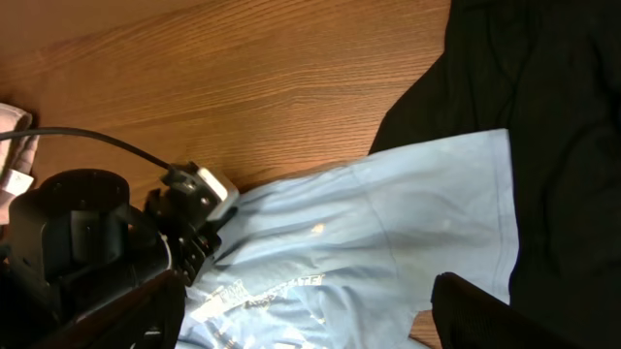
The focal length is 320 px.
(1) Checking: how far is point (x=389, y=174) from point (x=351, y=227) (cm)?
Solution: 8.0 cm.
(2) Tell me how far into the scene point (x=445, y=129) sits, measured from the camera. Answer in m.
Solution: 0.364 m.
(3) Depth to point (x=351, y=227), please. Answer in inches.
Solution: 15.4 in.
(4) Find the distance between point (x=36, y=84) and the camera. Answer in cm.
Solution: 55.6 cm.
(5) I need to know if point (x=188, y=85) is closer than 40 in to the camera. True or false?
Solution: True.
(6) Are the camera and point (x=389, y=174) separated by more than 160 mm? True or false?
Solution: True.
